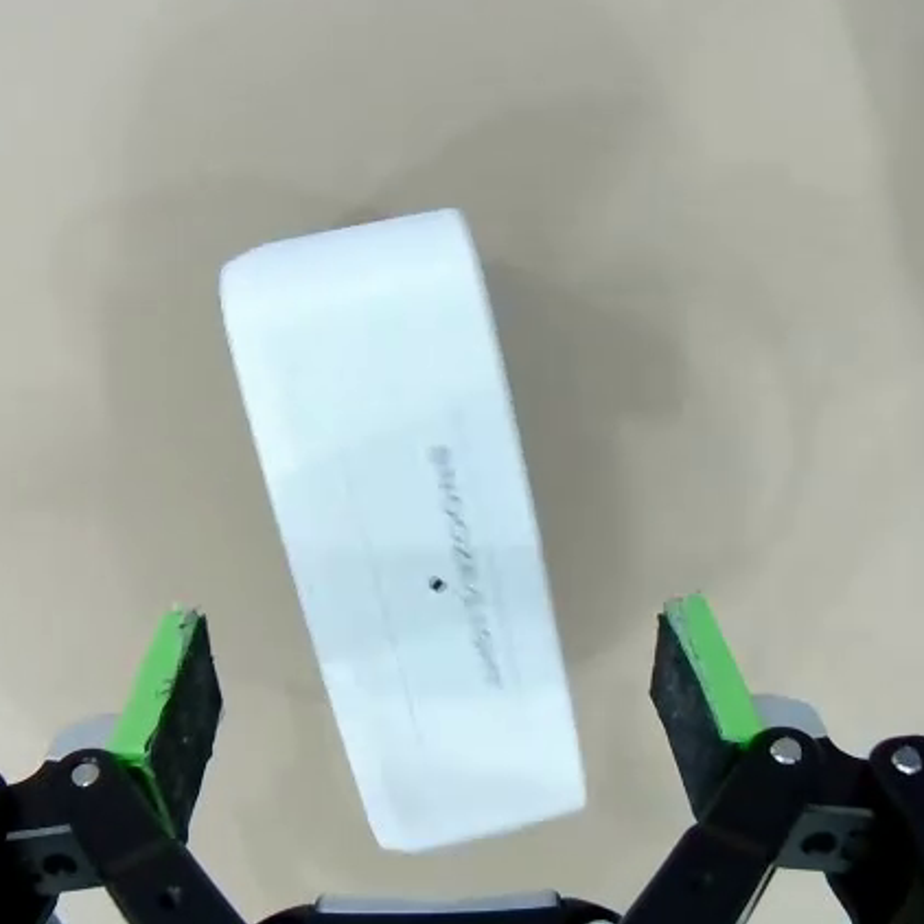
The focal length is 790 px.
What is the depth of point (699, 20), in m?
0.194
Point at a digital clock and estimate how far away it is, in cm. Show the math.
Pixel: (399, 524)
Endpoints: (288, 561), (533, 504)
Apparent span = √((533 - 288)² + (561 - 504)²) = 252 px
Real span ≈ 4.6 cm
Distance from the camera = focal length × real span / apparent span = 790 × 4.6 / 252 = 14.4 cm
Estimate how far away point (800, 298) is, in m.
0.206
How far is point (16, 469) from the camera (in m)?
0.214
